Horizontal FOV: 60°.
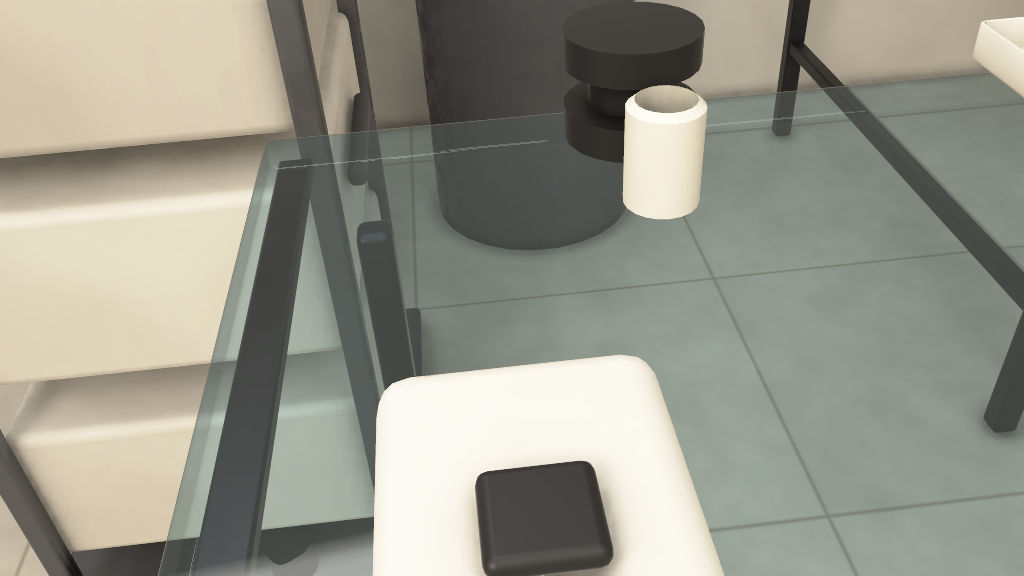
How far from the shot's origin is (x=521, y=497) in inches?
13.87

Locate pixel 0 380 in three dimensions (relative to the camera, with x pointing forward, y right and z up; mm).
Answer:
(1001, -572, -104)

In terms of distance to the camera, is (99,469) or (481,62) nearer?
(99,469)

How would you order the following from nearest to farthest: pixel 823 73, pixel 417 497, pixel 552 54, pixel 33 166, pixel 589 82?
1. pixel 417 497
2. pixel 589 82
3. pixel 33 166
4. pixel 552 54
5. pixel 823 73

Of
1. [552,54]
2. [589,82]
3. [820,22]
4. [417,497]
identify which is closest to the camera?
[417,497]

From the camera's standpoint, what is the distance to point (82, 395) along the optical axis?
3.662 feet

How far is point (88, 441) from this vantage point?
3.512 feet

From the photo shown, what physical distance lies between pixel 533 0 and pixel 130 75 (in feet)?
3.039

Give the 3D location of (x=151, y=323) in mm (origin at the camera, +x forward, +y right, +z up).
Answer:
(976, -393, -39)

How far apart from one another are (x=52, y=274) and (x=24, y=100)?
0.196 meters

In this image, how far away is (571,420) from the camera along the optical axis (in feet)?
1.324

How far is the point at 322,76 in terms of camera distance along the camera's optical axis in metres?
1.120

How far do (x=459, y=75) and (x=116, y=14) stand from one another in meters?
0.991

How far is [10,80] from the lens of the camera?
80.1 centimetres

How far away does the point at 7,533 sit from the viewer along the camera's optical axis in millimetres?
1378

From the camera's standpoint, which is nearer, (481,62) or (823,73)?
(481,62)

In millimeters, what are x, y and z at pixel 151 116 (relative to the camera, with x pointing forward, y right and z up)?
(835, -336, 160)

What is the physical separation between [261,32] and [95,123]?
184 millimetres

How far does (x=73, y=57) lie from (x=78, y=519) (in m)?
0.637

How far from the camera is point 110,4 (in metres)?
0.771

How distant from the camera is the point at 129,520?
45.65 inches

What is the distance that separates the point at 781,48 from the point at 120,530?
6.482ft
